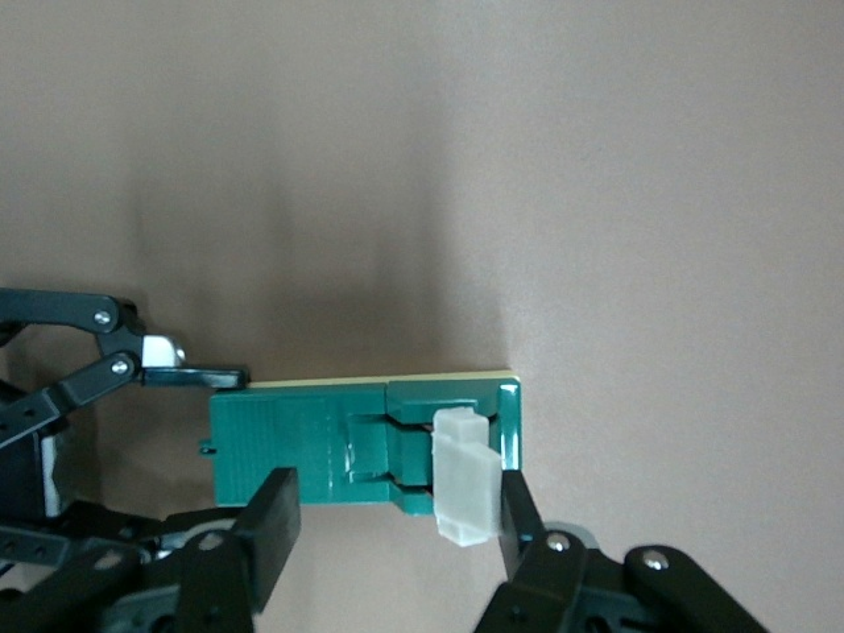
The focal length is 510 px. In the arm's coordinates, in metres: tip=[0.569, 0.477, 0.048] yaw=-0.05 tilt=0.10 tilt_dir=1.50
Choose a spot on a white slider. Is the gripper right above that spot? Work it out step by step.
White slider: pixel (466, 479)
Where the gripper would land: (394, 487)
Offset right in the picture ≈ 0.022 m
Offset up in the picture ≈ 0.012 m
Picture right, in the arm's axes = (cos(yaw), sin(yaw)) = (cos(-0.05), sin(-0.05)) = (0.999, -0.050)
Picture up, in the arm's axes = (-sin(yaw), cos(yaw)) = (0.050, 0.999)
Move = offset right * picture right + offset up * picture up = 0.022 * (0.999, -0.050) + 0.012 * (0.050, 0.999) = (0.023, 0.011) m
New position = tip + move = (0.569, 0.477) + (0.023, 0.011) = (0.592, 0.488) m
Distance to move = sqrt(0.023^2 + 0.011^2) = 0.025 m
Lined up (within 0.02 m)? 0.025 >= 0.02, so no
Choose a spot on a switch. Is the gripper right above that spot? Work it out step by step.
Switch: pixel (297, 442)
Where the gripper would land: (394, 487)
Offset right in the picture ≈ -0.037 m
Offset up in the picture ≈ 0.013 m
Picture right, in the arm's axes = (cos(yaw), sin(yaw)) = (cos(-0.05), sin(-0.05)) = (0.999, -0.050)
Picture up, in the arm's axes = (-sin(yaw), cos(yaw)) = (0.050, 0.999)
Move = offset right * picture right + offset up * picture up = -0.037 * (0.999, -0.050) + 0.013 * (0.050, 0.999) = (-0.036, 0.015) m
New position = tip + move = (0.569, 0.477) + (-0.036, 0.015) = (0.533, 0.492) m
Distance to move = sqrt((-0.036)^2 + 0.015^2) = 0.039 m
Lined up (within 0.02 m)? 0.039 >= 0.02, so no
